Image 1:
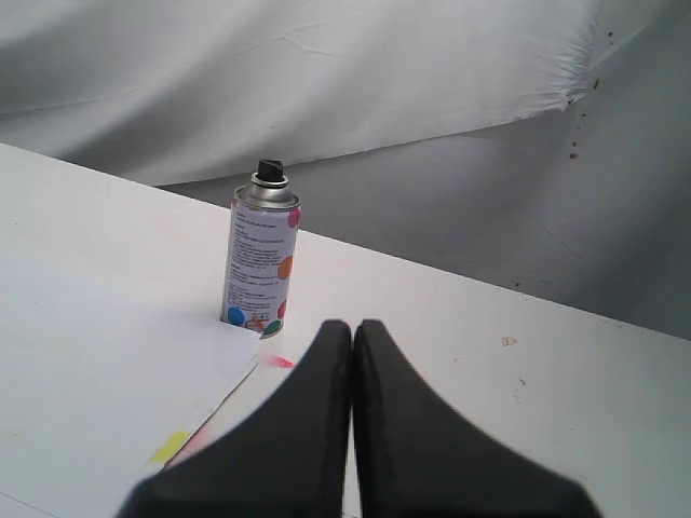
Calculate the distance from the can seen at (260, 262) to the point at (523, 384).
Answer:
roughly 0.272 m
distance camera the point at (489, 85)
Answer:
roughly 0.897 m
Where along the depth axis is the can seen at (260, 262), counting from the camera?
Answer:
roughly 0.459 m
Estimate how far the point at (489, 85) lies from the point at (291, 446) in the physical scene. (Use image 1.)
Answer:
roughly 0.912 m
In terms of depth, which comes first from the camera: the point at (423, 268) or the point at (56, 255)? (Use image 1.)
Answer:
the point at (56, 255)
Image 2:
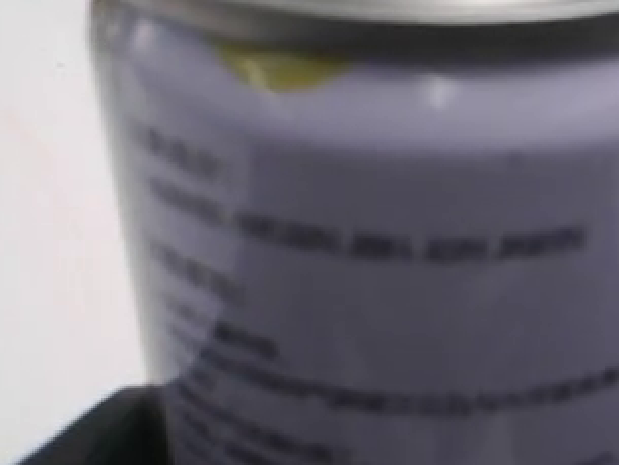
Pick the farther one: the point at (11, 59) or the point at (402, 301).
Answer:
the point at (11, 59)
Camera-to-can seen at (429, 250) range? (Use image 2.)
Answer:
roughly 0.079 m
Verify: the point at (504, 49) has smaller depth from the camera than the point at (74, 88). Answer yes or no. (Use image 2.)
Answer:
yes
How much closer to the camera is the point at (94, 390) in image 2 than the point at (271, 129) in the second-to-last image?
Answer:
0.772 m
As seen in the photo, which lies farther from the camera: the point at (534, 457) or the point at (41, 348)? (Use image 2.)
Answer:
the point at (41, 348)
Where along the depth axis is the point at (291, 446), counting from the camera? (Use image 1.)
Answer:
roughly 0.067 m
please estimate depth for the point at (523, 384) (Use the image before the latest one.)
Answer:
roughly 0.507 m
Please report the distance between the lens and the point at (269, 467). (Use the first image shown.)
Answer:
roughly 0.060 m
